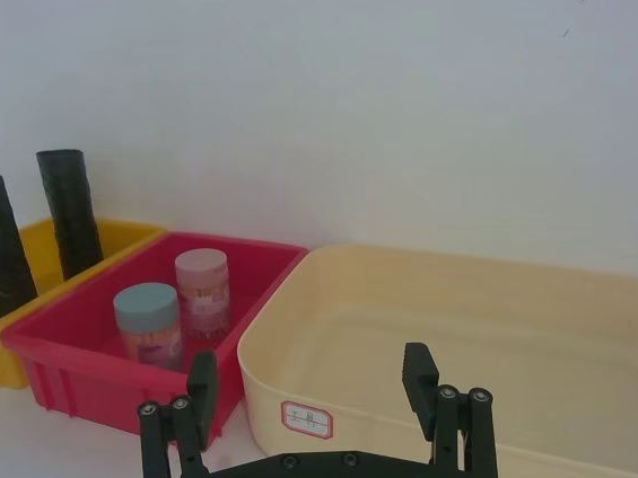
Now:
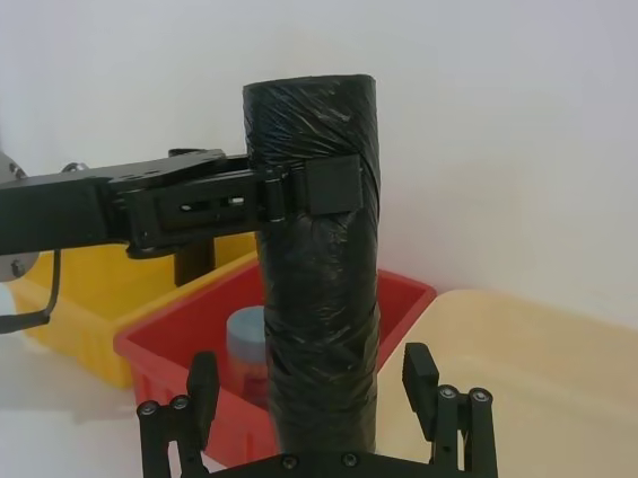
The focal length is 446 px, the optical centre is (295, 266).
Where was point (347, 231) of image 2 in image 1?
moved
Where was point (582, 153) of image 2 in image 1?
[404, 116]
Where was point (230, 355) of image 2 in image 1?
[121, 330]
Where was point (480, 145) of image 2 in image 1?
[325, 117]
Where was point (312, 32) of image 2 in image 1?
[162, 24]
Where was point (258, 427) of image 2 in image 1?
[149, 382]
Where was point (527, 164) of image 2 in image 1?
[365, 129]
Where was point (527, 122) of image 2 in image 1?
[359, 93]
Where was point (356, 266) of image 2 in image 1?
moved
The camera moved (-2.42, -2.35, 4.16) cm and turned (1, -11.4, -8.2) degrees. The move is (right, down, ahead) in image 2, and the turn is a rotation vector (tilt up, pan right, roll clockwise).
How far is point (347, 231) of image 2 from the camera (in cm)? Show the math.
Same point in image 1: it moved, so can't triangulate
Estimated depth ≈ 15.3 cm
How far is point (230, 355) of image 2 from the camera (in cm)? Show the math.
Same point in image 1: (121, 330)
Lens distortion: small
Corrected for the turn = (121, 330) rotated by (-1, 11.4, 8.2) degrees = (209, 316)
Disparity in y = 316 − 355 = -39 px
Pixels from centre = 316 − 266 = 50 px
Depth = (focal length × move down − pixels from centre × move ahead) ÷ disparity = (446 × (-2.35) − 50 × 4.16) ÷ (-39) = (-1048.1 − 208) ÷ (-39) = -1256.1 ÷ (-39) = 32.2 cm
